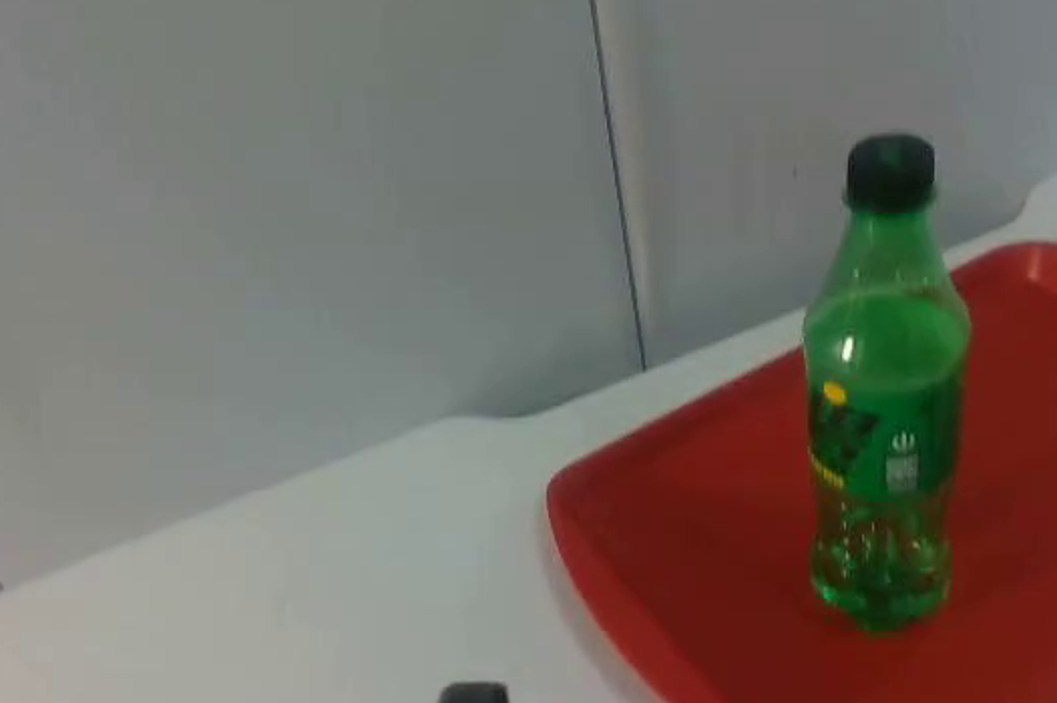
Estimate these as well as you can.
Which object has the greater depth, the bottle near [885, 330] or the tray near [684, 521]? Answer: The tray
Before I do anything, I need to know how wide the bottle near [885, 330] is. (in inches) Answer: 2.2 in
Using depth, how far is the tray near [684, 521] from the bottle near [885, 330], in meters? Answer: 0.206 m
